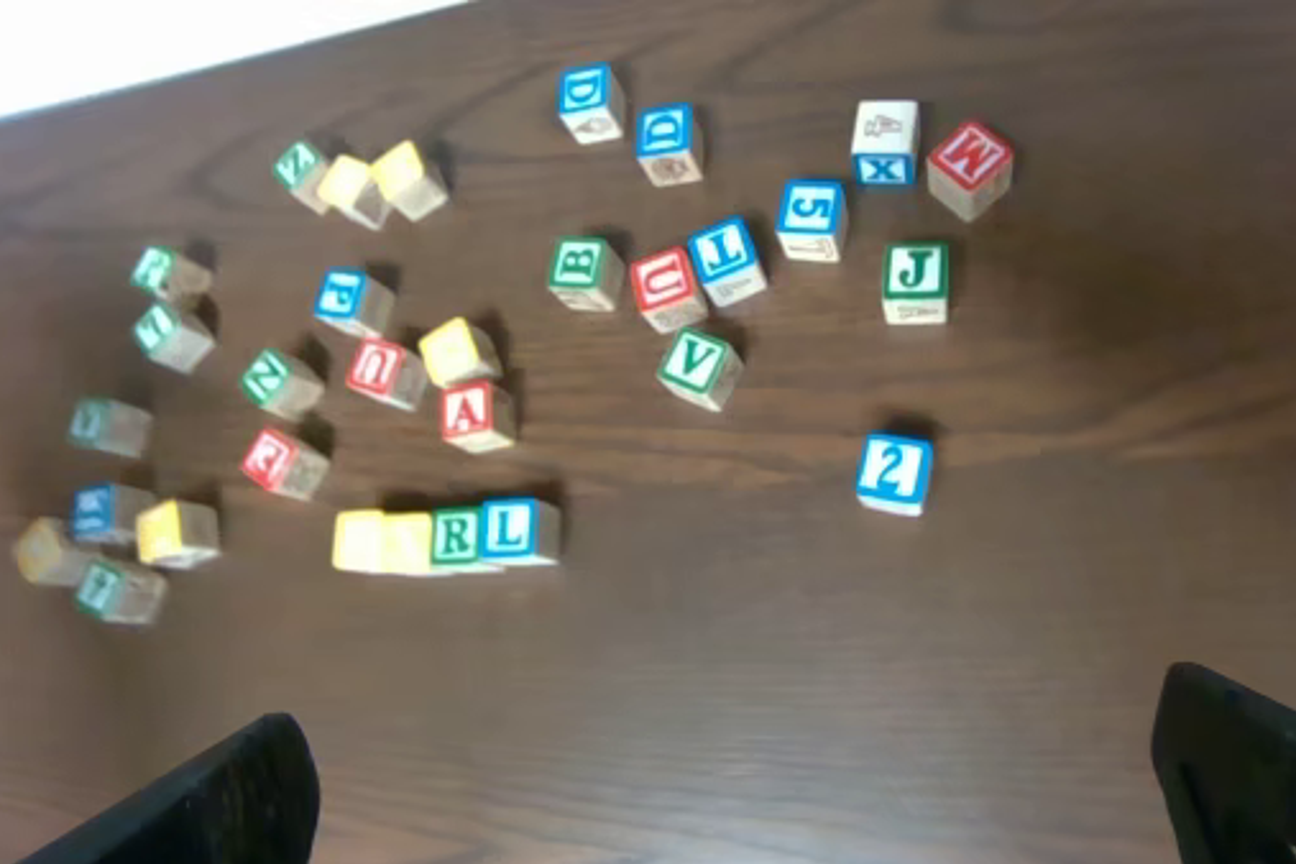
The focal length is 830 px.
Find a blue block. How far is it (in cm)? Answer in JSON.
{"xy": [722, 244], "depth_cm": 42.9}
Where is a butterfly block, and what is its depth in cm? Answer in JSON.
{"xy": [108, 430], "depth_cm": 52.7}
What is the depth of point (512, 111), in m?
0.530
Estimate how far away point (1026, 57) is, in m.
0.439
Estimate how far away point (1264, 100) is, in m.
0.399
